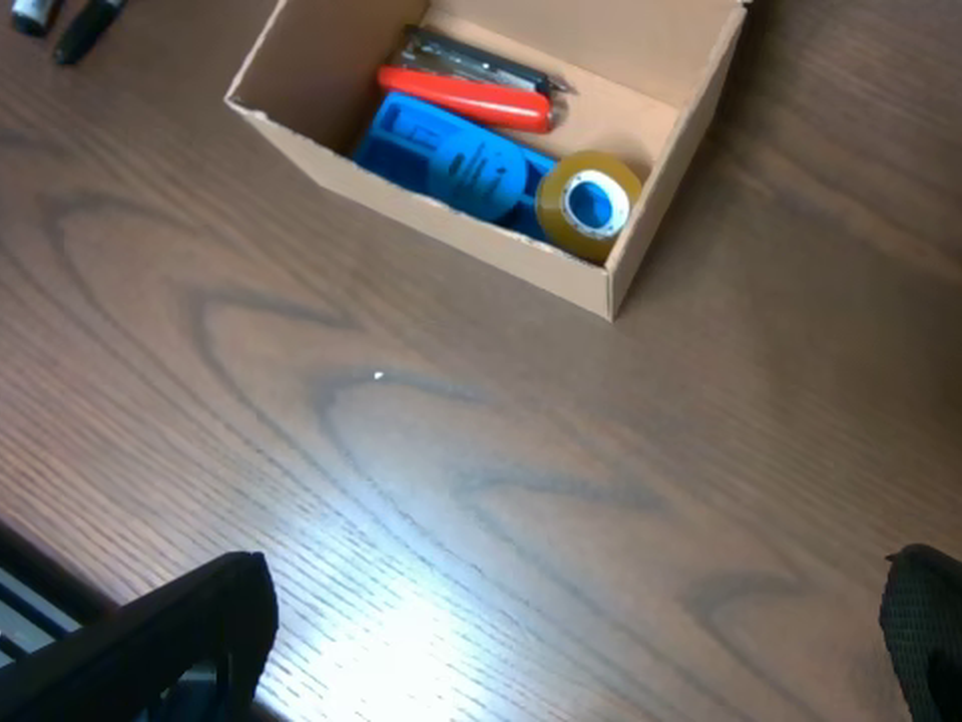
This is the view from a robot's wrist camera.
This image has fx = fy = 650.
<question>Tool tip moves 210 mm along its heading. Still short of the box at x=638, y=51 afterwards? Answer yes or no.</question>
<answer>Yes.</answer>
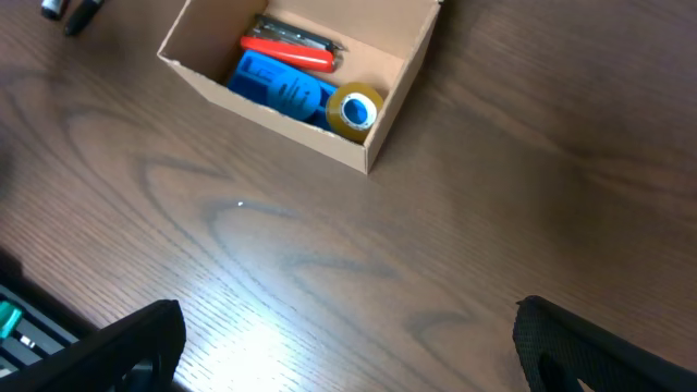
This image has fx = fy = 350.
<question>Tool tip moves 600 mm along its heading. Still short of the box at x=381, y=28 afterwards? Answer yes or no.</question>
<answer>No.</answer>
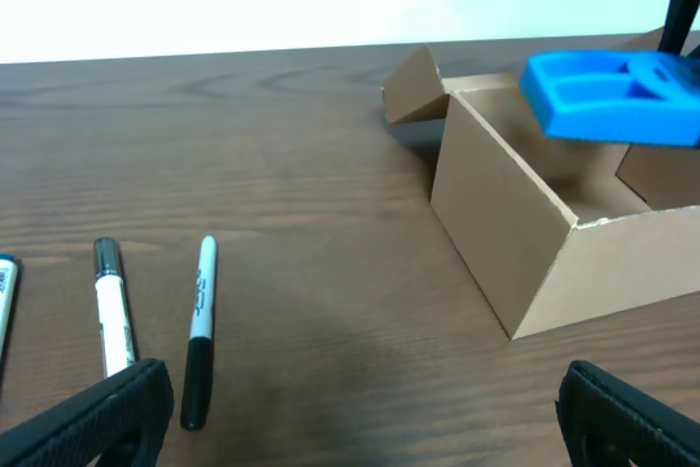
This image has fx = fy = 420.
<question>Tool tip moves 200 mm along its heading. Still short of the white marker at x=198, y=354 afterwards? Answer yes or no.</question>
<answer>No.</answer>
